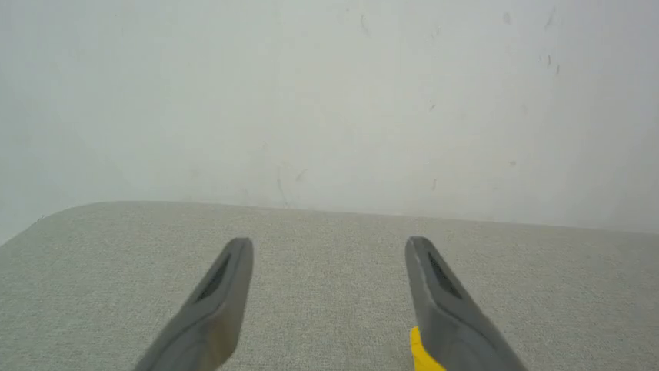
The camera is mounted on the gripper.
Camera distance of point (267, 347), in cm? 27.1 cm
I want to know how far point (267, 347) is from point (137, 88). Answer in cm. 48.9 cm
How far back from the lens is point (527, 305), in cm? 32.1 cm
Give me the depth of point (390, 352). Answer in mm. 269 mm
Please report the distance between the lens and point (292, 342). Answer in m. 0.276 m
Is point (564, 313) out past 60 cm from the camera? no
